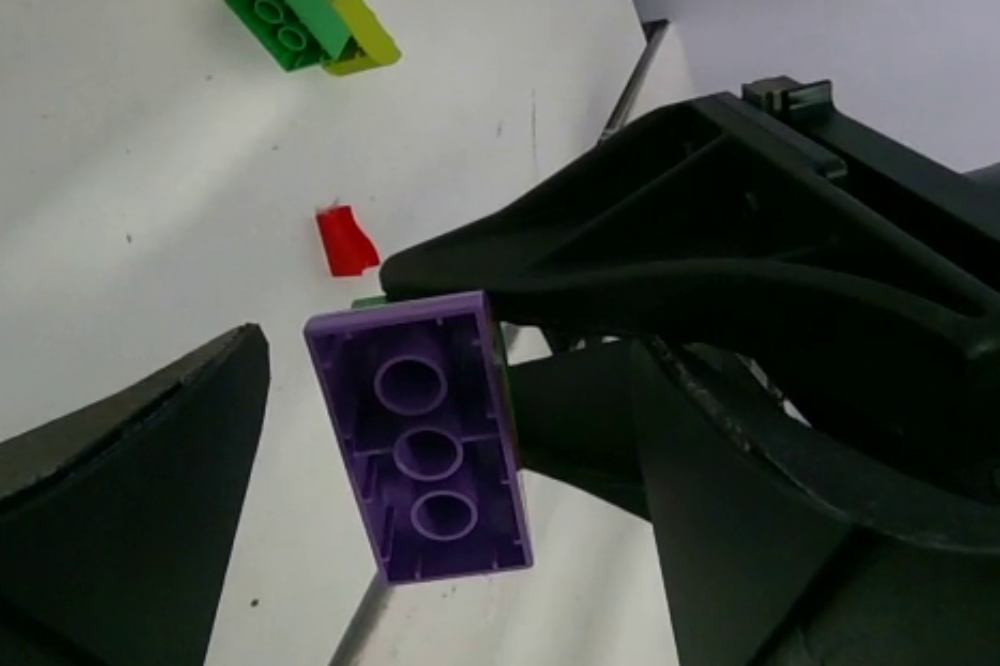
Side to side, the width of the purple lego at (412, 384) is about 31 millimeters.
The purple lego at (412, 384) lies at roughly 152 millimeters from the camera.
